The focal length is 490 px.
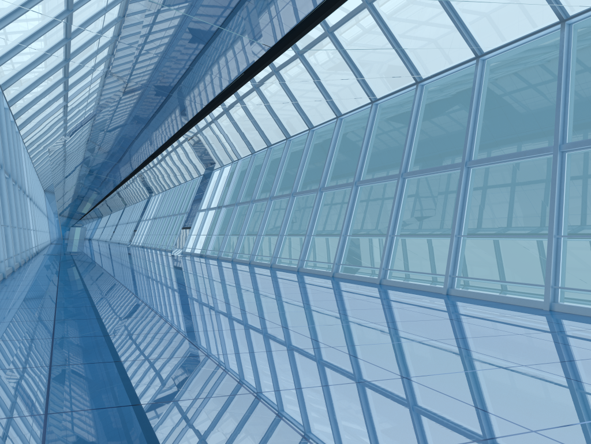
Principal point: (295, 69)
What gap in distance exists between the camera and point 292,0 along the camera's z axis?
6.11m

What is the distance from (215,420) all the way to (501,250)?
5062cm

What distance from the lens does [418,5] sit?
6499 millimetres

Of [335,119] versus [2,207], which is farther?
[335,119]

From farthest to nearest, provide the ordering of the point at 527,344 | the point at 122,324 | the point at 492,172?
the point at 492,172 > the point at 122,324 > the point at 527,344

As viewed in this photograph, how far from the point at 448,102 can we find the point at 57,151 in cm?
3862

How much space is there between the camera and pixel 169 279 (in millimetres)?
9712

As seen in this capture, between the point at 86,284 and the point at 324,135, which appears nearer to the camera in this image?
the point at 86,284

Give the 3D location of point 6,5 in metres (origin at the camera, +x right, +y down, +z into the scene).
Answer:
(-4.78, -1.06, 8.08)

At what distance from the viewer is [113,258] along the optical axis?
728 inches

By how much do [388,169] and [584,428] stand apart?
4133 centimetres

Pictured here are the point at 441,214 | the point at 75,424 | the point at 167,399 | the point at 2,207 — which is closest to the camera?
the point at 75,424

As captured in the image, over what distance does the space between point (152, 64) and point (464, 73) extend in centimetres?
4771

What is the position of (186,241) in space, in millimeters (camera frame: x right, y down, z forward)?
(-4998, 7842, 22329)

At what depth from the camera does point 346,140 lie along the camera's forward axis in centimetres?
4159

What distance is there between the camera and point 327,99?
12.1 m

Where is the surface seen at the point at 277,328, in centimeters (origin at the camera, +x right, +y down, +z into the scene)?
(-17, 244, 462)

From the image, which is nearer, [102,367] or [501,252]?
[102,367]

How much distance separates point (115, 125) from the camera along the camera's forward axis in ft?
47.5

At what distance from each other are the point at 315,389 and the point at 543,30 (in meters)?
7.82

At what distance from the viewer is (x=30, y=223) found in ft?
64.4

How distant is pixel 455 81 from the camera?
51329 mm

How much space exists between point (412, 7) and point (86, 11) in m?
4.96
